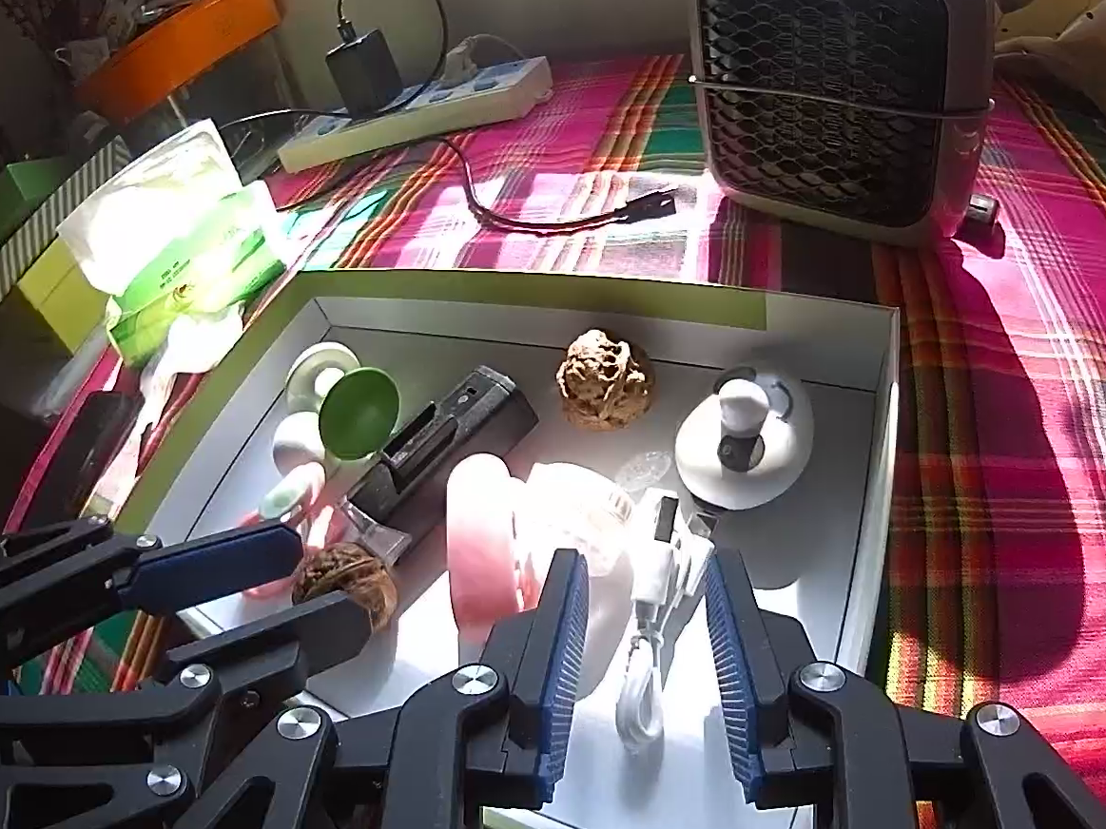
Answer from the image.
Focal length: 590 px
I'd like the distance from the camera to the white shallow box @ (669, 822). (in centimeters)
About 11.0 cm.
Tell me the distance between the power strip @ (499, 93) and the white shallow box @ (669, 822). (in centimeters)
About 42.0 cm.
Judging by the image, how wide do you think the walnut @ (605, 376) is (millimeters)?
About 28 mm.
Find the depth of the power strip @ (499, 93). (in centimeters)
About 35.9 cm.
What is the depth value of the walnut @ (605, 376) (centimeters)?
About 16.3 cm.
